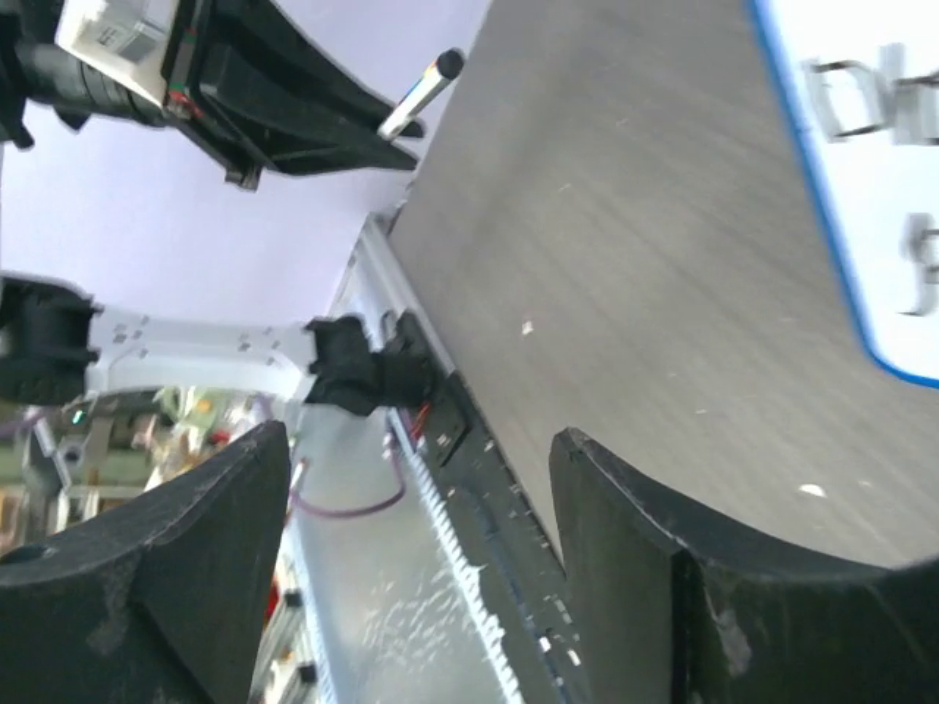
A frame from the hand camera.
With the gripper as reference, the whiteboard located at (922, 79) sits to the right.
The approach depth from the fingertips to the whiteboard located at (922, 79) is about 111 millimetres.
